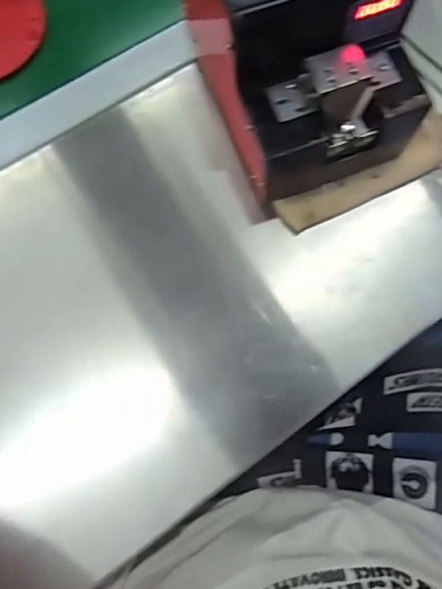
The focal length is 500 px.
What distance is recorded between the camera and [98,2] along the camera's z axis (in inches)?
22.61

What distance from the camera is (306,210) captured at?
37.7cm

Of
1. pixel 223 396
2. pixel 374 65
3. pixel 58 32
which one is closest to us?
pixel 374 65

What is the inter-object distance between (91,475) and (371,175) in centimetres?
51.5

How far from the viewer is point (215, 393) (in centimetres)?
78.9

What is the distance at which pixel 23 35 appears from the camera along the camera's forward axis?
43.7 cm

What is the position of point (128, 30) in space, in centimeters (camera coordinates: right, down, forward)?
(-11.0, -32.4, 59.3)

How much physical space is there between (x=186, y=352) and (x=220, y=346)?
55 millimetres

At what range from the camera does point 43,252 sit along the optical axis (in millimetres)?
630

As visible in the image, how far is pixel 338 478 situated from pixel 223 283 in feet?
1.338

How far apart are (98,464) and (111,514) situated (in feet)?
0.206

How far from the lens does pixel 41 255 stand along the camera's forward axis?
62.7cm

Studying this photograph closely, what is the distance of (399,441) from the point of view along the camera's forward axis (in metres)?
0.509

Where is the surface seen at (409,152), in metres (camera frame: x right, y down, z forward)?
(0.154, -0.116, 0.379)

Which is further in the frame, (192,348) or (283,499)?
(192,348)

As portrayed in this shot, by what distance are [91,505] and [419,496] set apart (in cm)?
39.9

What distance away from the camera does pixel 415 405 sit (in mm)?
519

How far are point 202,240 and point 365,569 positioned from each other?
519 millimetres

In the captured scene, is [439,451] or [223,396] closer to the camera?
[439,451]

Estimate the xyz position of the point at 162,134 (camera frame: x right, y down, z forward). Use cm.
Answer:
(-8.5, -24.3, 73.8)

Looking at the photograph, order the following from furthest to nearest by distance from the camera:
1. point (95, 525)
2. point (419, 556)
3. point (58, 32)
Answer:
point (95, 525) → point (58, 32) → point (419, 556)

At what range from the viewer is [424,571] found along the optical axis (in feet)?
1.347
